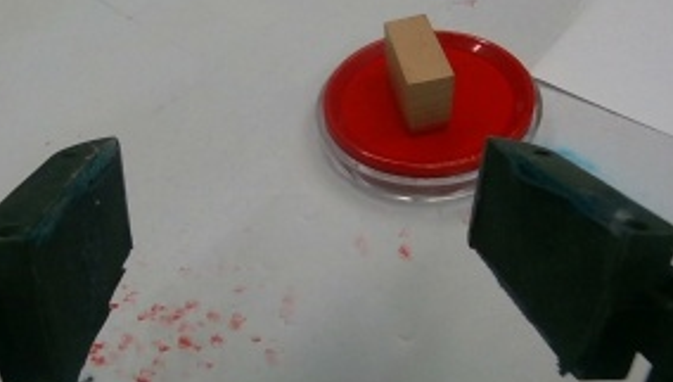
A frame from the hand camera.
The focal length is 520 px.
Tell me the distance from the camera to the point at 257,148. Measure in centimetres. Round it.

21

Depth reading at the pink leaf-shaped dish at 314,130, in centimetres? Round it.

Not visible

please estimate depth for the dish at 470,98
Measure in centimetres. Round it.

19

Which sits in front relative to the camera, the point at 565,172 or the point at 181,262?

point at 565,172

